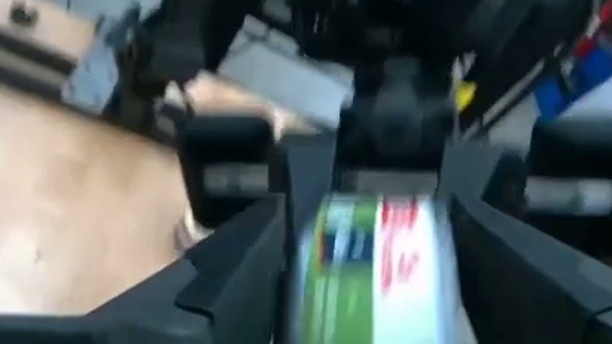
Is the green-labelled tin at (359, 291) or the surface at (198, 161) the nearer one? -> green-labelled tin at (359, 291)
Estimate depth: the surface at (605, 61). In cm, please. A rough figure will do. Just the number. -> 380
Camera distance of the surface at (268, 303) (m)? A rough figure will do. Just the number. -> 0.09
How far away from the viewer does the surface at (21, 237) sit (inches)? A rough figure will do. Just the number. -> 19
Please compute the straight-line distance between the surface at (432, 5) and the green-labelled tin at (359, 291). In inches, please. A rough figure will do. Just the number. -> 8
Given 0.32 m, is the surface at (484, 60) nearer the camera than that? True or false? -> true
